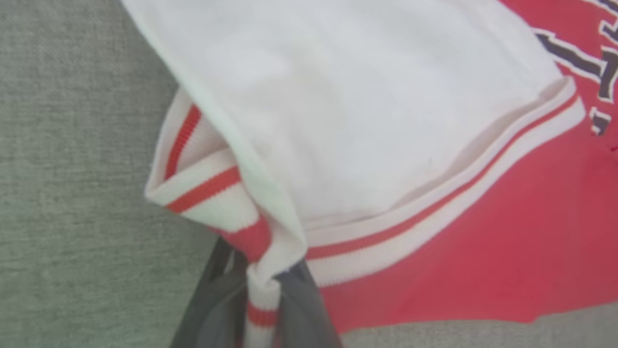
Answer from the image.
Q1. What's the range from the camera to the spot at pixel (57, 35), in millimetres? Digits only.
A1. 98

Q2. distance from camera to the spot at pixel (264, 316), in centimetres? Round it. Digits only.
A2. 7

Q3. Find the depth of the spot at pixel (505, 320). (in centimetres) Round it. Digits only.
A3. 16

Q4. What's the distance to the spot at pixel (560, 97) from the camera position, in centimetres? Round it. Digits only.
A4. 16

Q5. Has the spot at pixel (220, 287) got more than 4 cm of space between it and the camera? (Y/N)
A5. Y

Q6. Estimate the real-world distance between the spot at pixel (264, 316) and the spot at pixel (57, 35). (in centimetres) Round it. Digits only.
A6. 10

